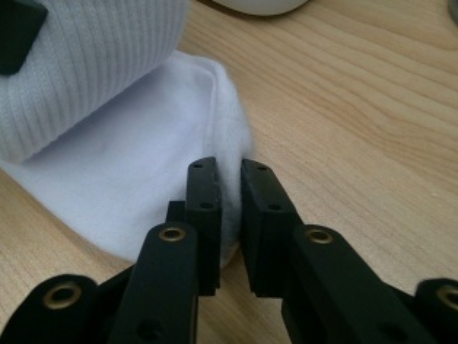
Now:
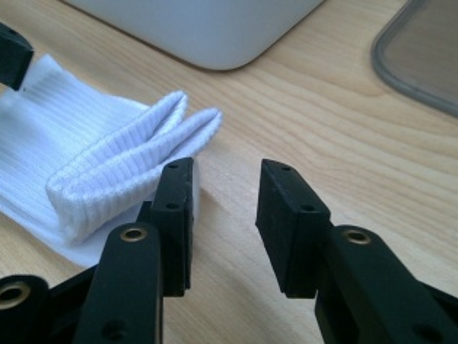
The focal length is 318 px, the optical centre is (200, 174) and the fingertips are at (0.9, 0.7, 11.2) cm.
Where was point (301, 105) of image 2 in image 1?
[363, 60]
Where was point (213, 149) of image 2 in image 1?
[258, 109]
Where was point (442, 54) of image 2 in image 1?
out of view
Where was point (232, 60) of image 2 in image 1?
[276, 6]
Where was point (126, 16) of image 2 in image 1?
out of view
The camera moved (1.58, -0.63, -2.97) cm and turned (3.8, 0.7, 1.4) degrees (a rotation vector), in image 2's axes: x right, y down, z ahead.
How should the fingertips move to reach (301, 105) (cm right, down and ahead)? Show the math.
In image 1: (363, 60)
Lens distortion: small
Without the rotation = (363, 60) rotated by (-3.8, -0.7, -1.4) degrees = (352, 80)
Parallax in x = 352 - 301 = 51 px
Pixels from centre = 352 - 200 = 152 px
Depth = (focal length * move right - pixels from centre * move ahead) / parallax = (318 * 1.58 - 152 * (-2.97)) / 51 = (502.44 - (-451.44)) / 51 = 953.88 / 51 = 18.7 cm
Right of the camera = (x - centre x) * depth / focal length = (301 - 200) * 18.7 / 318 = 5.9 cm
Down from the camera = (y - centre y) * depth / focal length = (105 - 174) * 18.7 / 318 = -4.1 cm
Offset = (right, down, depth) - fingertips = (5.9, -4.1, 18.7) - (0.9, 0.7, 11.2) = (5.0, -4.8, 7.5) cm
Between the fingers? no
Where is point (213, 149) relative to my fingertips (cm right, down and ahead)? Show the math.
In image 1: (258, 109)
Lens distortion: small
Without the rotation = (258, 109) rotated by (-3.8, -0.7, -1.4) degrees = (252, 129)
Parallax in x = 252 - 213 = 39 px
Pixels from centre = 252 - 200 = 52 px
Depth = (focal length * move right - pixels from centre * move ahead) / parallax = (318 * 1.58 - 52 * (-2.97)) / 39 = (502.44 - (-154.44)) / 39 = 656.88 / 39 = 16.8 cm
Right of the camera = (x - centre x) * depth / focal length = (213 - 200) * 16.8 / 318 = 0.7 cm
Down from the camera = (y - centre y) * depth / focal length = (149 - 174) * 16.8 / 318 = -1.3 cm
Offset = (right, down, depth) - fingertips = (0.7, -1.3, 16.8) - (0.9, 0.7, 11.2) = (-0.2, -2.0, 5.6) cm
Between the fingers? no
